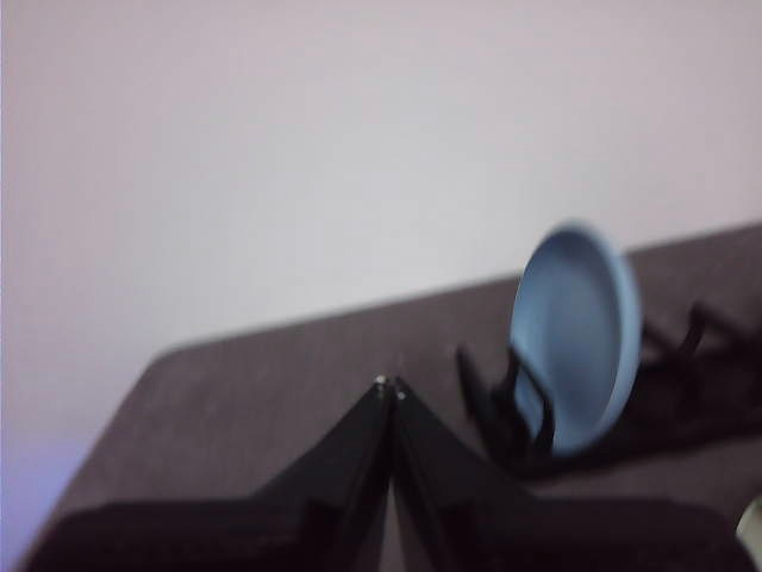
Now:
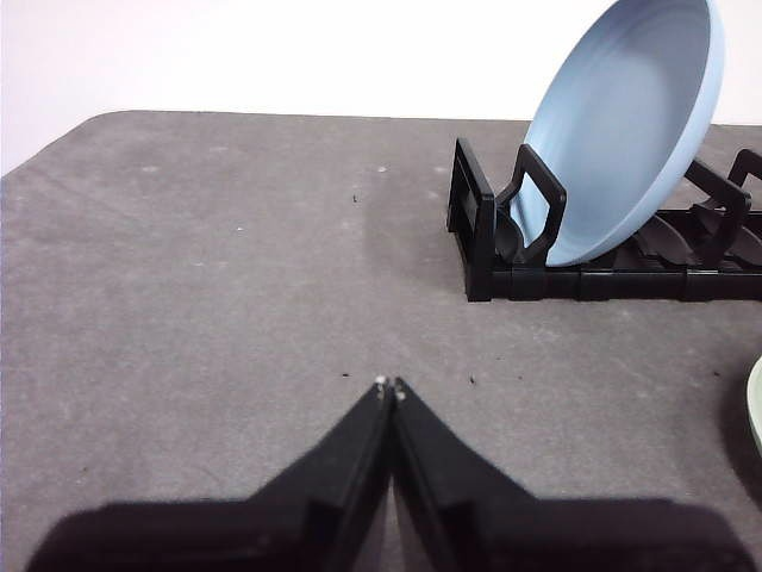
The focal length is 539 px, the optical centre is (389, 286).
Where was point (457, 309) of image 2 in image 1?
hidden
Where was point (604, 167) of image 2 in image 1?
[578, 357]
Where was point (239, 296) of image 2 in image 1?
hidden
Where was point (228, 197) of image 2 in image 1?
[279, 425]
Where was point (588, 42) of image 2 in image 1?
[539, 255]
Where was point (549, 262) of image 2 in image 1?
[557, 452]
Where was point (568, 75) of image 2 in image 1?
[531, 279]
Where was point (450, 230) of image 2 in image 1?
[469, 418]
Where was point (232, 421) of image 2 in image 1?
out of view
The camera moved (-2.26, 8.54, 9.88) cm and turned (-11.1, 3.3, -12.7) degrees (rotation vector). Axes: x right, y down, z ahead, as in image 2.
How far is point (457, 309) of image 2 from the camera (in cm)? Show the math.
Same point in image 1: hidden, so can't triangulate
Estimated depth: about 36.6 cm
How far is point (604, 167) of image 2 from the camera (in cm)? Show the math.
Same point in image 1: (578, 357)
Lens distortion: small
Without the rotation = (578, 357) rotated by (11.1, -3.3, 12.7) degrees = (534, 288)
Shift in y = 288 - 167 = 121 px
Pixels from centre = 288 - 286 = 2 px
Depth = (focal length * move down - pixels from centre * move ahead) / shift = (539 * 8.54 - 2 * 9.88) / 121 = (4603.06 - 19.76) / 121 = 4583.3 / 121 = 37.9 cm
